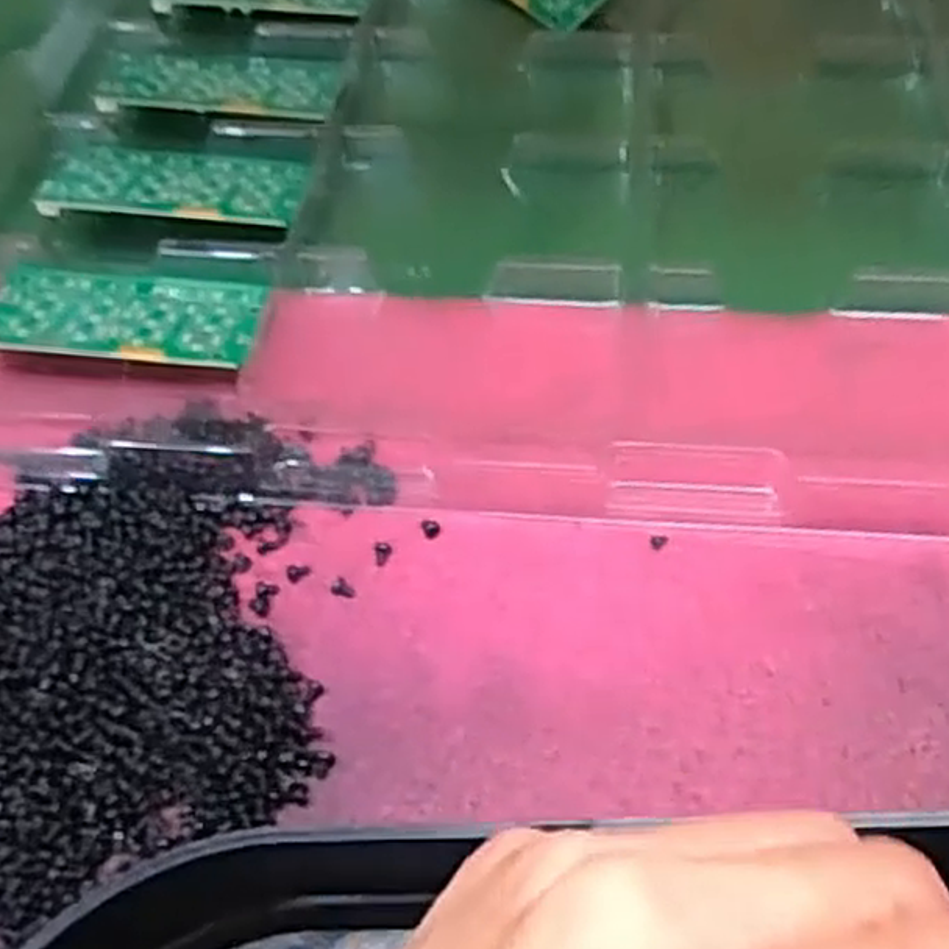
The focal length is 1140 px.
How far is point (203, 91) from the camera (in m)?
0.46
